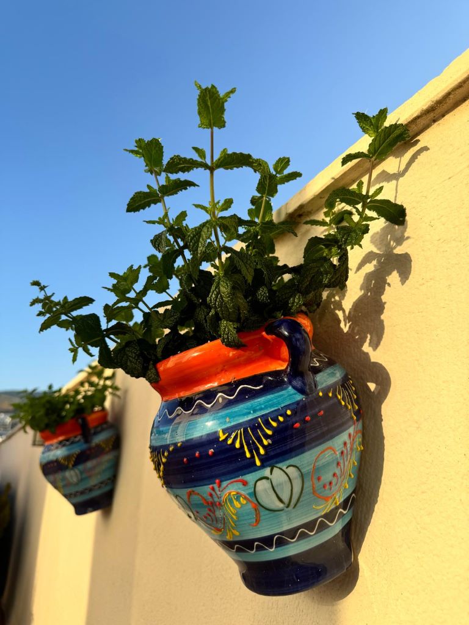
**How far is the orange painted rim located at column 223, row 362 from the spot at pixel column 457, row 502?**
19 cm

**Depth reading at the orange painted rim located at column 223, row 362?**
51 cm

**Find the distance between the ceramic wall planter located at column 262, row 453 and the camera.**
47 cm

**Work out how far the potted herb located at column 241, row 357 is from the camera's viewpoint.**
51 cm

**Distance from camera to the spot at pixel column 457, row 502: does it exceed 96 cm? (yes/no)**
no

